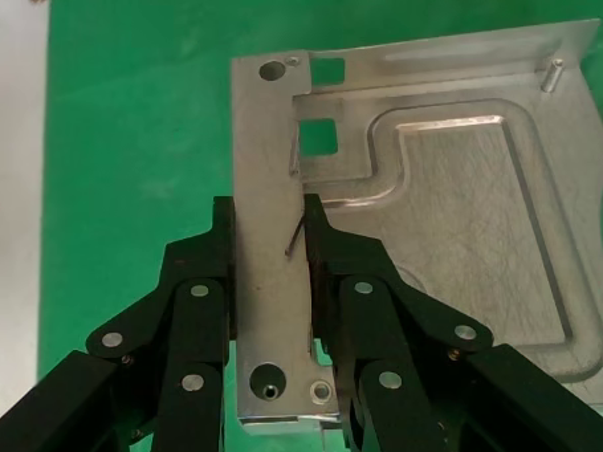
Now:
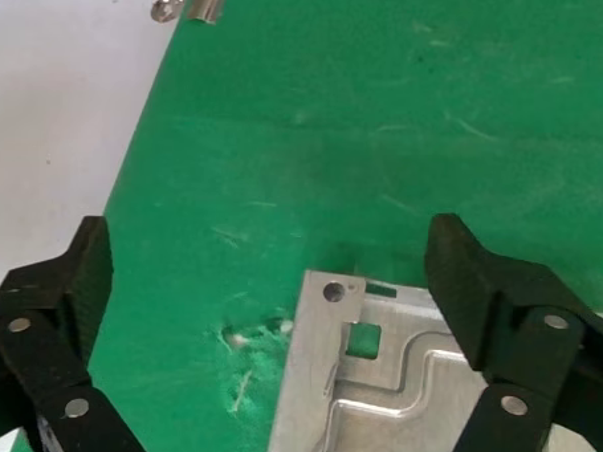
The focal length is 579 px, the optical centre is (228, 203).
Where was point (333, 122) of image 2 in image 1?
[220, 38]
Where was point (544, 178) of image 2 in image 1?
[436, 13]
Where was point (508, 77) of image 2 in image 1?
out of view
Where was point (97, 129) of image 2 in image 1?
[36, 128]
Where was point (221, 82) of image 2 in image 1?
[106, 41]
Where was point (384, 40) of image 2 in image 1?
out of view
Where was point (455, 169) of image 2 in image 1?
[348, 38]
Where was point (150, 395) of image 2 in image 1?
hidden
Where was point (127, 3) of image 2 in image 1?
out of view
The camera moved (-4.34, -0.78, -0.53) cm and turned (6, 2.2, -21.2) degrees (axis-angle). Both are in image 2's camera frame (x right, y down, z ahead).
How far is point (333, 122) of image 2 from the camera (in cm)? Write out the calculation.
Match in image 1: (220, 38)
Lens distortion: small
With the camera's turn undone = (220, 38) rotated by (-6, -2.2, 21.2) degrees = (247, 105)
Shift in x = 247 - 333 = -86 px
Pixels from centre = 247 - 228 = 19 px
Depth = (focal length * move right - pixels from centre * move ahead) / shift = (579 * (-4.34) - 19 * (-0.53)) / (-86) = (-2512.86 - (-10.07)) / (-86) = -2502.79 / (-86) = 29.1 cm
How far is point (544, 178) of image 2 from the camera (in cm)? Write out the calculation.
Match in image 1: (436, 13)
Lens distortion: small
With the camera's turn undone = (436, 13) rotated by (-6, -2.2, 21.2) degrees = (449, 159)
Shift in x = 449 - 544 = -95 px
Pixels from centre = 449 - 228 = 221 px
Depth = (focal length * move right - pixels from centre * move ahead) / shift = (579 * (-4.34) - 221 * (-0.53)) / (-95) = (-2512.86 - (-117.13)) / (-95) = -2395.73 / (-95) = 25.2 cm
